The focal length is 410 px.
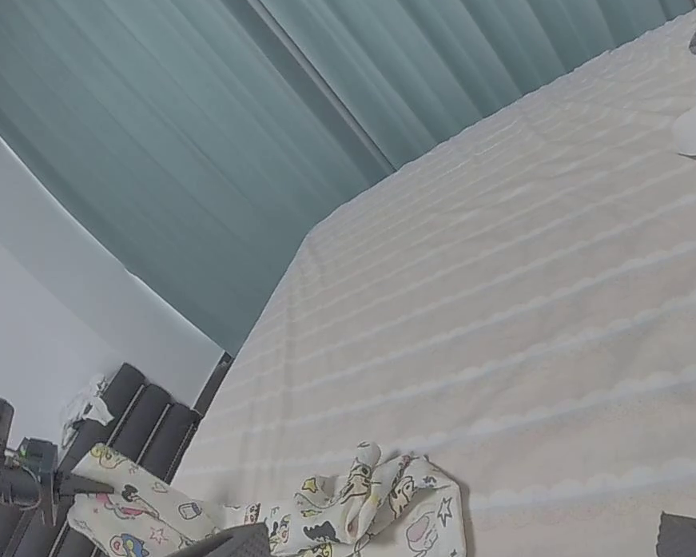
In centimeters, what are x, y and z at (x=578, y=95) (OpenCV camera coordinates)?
(52.0, -45.1, 84.3)

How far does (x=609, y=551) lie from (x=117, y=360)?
99.88 inches

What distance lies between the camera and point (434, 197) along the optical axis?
38.23 inches

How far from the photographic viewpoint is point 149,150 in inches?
76.97

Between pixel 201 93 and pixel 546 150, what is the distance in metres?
1.511

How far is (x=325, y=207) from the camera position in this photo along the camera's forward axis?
6.228ft

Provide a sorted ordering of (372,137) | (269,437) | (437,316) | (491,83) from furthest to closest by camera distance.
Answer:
1. (372,137)
2. (491,83)
3. (269,437)
4. (437,316)

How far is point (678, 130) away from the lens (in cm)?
41.2

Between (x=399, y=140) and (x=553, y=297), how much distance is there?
4.334 ft

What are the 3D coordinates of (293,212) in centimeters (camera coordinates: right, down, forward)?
(-25.6, -30.3, 196.8)

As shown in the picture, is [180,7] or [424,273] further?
[180,7]

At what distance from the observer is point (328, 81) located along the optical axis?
155.6cm

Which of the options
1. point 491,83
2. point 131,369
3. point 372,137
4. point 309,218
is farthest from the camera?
point 131,369

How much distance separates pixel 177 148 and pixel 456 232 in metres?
1.627

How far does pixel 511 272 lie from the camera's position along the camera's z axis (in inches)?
20.66

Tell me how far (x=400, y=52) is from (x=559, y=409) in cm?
144.4

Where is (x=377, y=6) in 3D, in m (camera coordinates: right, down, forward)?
(0.062, -0.957, 1.343)

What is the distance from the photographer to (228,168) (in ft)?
6.279

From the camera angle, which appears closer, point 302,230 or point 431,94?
point 431,94

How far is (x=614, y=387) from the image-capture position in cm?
29.1

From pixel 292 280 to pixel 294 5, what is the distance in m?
1.007

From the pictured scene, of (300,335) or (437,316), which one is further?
(300,335)

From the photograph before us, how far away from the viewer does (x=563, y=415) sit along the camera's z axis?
0.311 metres
